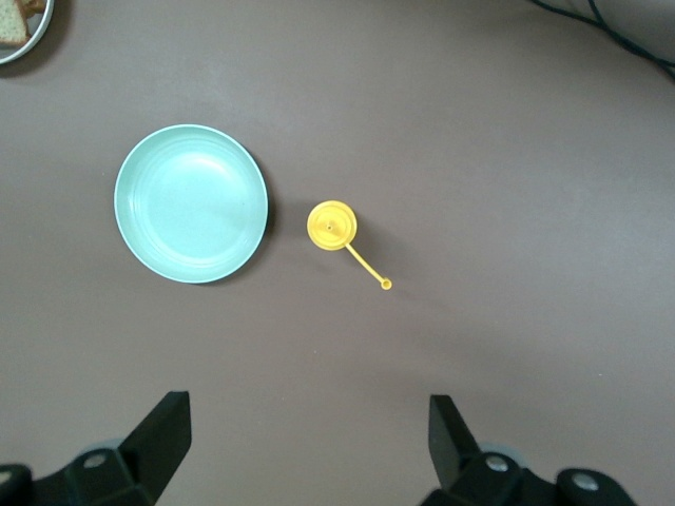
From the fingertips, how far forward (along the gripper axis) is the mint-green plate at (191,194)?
0.380 m.
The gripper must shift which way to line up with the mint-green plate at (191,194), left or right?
Left.
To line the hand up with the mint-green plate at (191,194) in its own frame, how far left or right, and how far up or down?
Left 0.179 m and up 0.095 m.
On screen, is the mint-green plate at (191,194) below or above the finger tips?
Above.
